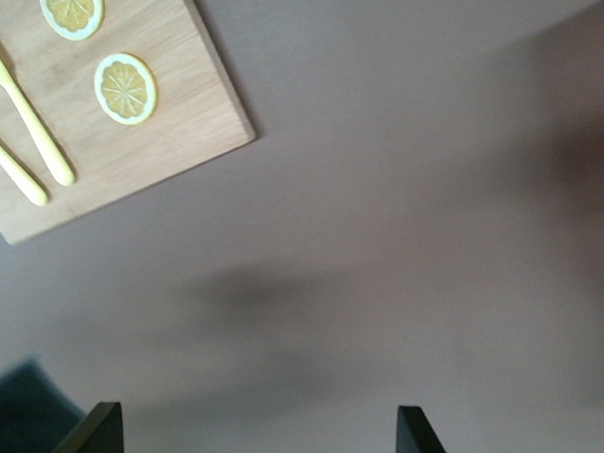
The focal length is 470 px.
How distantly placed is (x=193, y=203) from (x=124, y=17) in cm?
16.6

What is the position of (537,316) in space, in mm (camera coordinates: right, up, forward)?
(204, -78, 403)

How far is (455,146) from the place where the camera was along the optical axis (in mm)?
364

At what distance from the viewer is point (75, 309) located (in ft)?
1.820

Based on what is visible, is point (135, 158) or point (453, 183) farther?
point (135, 158)

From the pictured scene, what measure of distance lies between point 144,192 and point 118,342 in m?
0.214

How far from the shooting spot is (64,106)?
42.5 cm

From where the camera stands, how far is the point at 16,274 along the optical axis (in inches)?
21.94

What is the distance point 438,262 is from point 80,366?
47.9 centimetres

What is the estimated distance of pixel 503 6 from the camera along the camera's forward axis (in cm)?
31.9

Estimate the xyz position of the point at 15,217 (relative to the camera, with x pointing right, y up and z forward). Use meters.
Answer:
(-0.315, 0.010, 0.505)

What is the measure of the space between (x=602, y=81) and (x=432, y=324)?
0.775 ft

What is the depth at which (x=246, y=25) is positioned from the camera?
0.368 m

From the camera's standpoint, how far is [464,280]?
407 mm

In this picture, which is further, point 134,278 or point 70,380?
point 70,380

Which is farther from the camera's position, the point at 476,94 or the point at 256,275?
the point at 256,275

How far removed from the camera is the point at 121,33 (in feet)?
1.251

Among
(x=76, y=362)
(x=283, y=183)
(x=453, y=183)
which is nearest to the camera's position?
(x=453, y=183)

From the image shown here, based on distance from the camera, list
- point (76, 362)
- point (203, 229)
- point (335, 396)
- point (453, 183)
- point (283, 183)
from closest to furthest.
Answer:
point (453, 183) → point (283, 183) → point (203, 229) → point (335, 396) → point (76, 362)

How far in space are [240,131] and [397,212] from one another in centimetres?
14.8

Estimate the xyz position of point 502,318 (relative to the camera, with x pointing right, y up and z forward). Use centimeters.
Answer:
(17.8, -8.2, 41.3)

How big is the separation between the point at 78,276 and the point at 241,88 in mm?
304

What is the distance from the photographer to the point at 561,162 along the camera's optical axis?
348 millimetres
